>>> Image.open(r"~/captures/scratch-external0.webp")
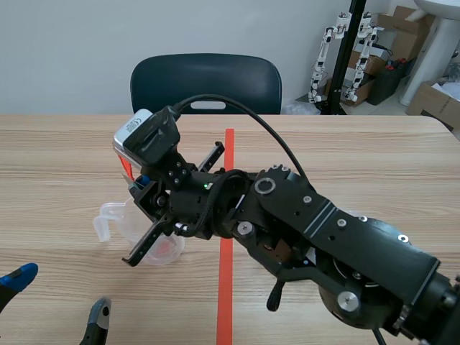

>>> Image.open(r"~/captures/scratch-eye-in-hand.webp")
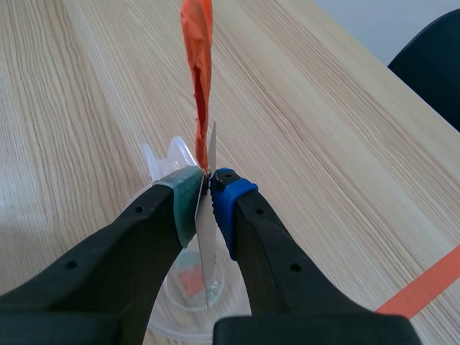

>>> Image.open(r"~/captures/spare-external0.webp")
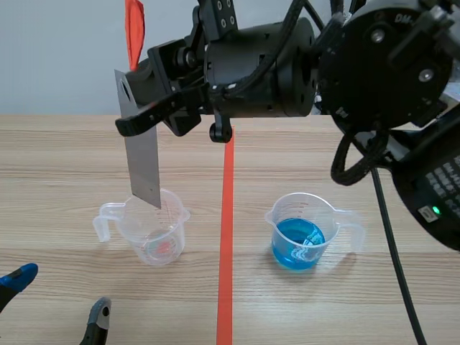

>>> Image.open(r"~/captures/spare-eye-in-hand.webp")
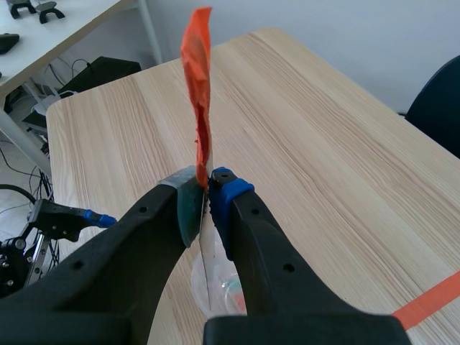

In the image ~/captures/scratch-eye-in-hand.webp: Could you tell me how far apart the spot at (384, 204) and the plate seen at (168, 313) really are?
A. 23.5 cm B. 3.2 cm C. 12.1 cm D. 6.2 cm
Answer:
A.
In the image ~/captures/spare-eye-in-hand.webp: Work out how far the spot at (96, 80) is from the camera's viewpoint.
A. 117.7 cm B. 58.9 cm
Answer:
A.
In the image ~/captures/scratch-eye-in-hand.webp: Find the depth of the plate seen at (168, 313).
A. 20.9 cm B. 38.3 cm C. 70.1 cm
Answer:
A.
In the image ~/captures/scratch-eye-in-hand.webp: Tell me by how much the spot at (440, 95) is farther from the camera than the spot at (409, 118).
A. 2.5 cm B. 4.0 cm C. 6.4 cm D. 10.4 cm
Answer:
D.
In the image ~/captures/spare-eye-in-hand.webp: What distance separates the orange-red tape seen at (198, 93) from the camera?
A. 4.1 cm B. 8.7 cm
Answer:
B.
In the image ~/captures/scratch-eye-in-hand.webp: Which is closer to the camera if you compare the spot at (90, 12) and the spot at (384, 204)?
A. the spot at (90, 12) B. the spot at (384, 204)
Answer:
B.
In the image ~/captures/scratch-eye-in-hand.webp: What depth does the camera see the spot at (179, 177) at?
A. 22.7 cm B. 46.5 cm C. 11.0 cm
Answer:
C.
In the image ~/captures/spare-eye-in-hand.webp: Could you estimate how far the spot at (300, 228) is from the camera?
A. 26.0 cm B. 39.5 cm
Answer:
B.
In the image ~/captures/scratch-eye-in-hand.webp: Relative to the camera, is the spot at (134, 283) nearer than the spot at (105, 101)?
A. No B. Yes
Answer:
B.
